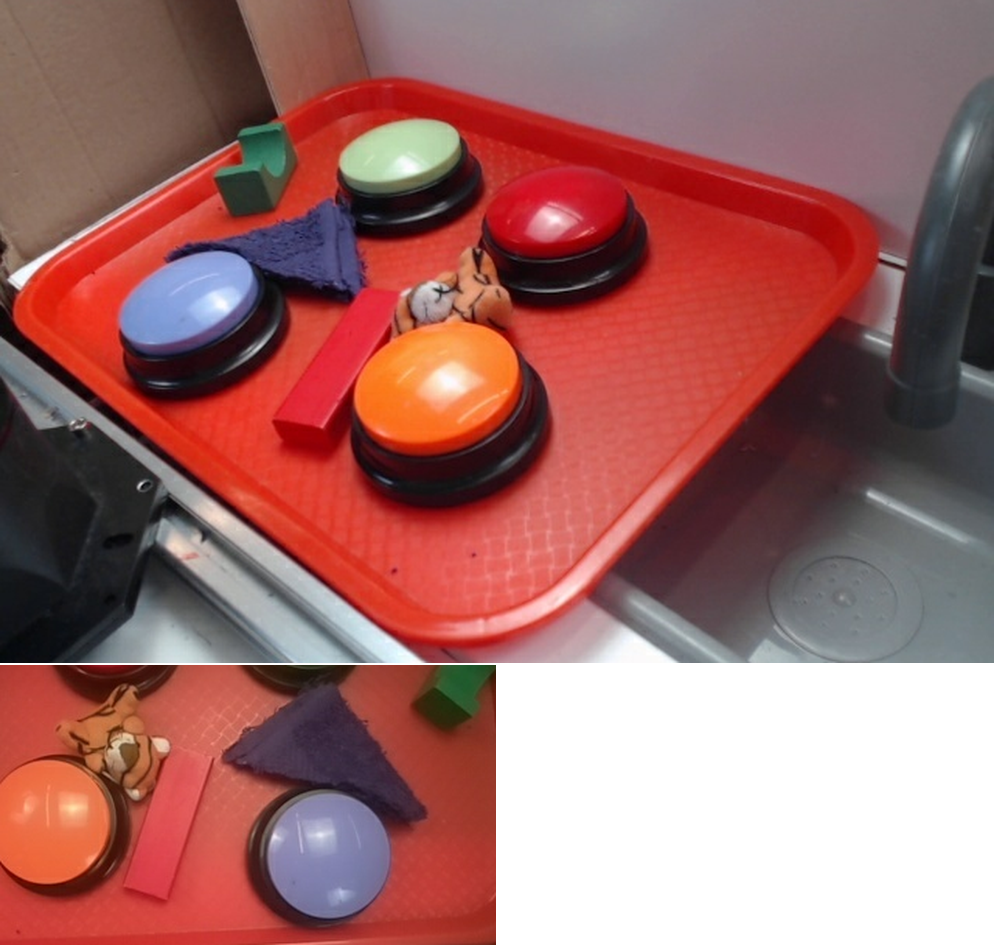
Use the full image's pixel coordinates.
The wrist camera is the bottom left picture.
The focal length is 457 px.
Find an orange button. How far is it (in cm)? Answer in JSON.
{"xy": [50, 823], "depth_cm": 25.1}
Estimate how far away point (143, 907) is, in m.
0.279
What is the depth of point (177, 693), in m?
0.288
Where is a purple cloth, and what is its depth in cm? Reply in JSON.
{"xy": [328, 748], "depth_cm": 27.1}
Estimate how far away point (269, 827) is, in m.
0.256
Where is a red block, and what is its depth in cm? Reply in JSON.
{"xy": [167, 825], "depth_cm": 27.0}
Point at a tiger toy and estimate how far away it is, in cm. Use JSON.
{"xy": [114, 743], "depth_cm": 25.2}
